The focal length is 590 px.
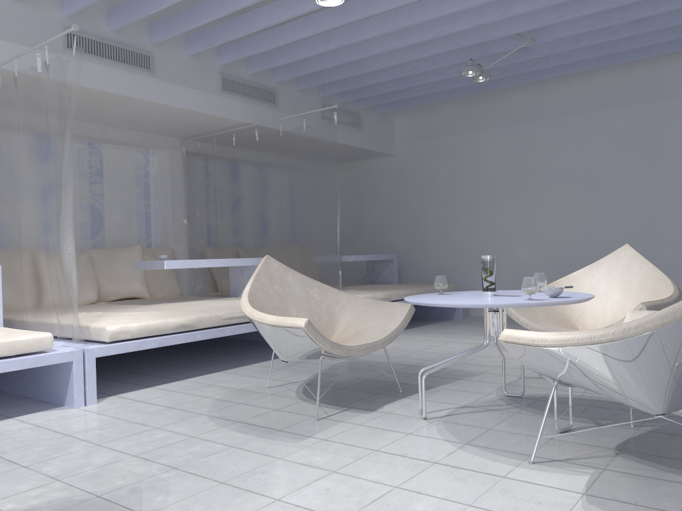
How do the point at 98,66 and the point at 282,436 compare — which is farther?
the point at 98,66

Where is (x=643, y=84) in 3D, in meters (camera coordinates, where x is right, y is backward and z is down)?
(2.95, -5.77, -1.67)

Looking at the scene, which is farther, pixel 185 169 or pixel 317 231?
pixel 185 169

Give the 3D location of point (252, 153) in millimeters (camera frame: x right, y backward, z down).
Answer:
(-809, -5411, -937)

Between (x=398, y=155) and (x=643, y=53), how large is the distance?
117 inches

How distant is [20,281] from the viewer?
11.7ft

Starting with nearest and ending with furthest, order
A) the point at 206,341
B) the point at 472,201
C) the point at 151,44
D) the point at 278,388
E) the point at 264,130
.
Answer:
the point at 278,388, the point at 151,44, the point at 206,341, the point at 264,130, the point at 472,201

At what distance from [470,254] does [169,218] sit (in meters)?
3.39

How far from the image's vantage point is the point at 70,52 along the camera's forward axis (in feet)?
13.5

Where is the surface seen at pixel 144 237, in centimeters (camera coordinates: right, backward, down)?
(-197, -592, -18)

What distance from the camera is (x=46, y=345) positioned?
116 inches

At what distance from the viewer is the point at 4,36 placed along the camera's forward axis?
12.4ft

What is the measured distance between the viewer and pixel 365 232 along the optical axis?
7.80 meters

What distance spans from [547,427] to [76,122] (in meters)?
4.59

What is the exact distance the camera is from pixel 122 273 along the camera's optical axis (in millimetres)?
5326

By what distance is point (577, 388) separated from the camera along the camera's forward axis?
3.12 metres

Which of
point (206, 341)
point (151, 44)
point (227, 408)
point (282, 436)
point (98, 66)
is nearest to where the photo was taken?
point (282, 436)

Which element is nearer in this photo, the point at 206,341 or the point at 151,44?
the point at 151,44

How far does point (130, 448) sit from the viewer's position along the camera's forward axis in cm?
235

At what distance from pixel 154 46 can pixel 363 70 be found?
189 centimetres

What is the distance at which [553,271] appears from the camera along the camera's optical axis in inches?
249

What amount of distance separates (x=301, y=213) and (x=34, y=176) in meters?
2.21

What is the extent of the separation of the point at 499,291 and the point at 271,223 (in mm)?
2778
